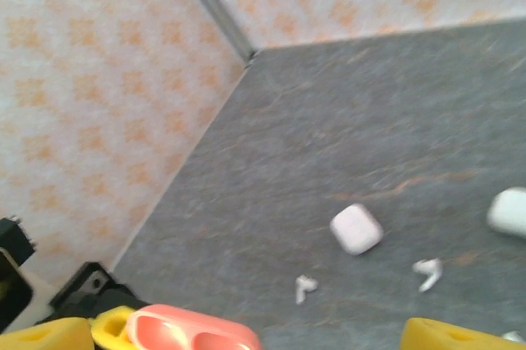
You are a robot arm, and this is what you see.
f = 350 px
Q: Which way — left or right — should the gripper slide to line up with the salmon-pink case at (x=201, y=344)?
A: Left.
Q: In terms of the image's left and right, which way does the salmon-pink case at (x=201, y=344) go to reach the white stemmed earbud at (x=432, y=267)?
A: Right.
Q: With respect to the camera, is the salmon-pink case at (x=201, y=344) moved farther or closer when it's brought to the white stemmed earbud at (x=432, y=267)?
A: Farther.
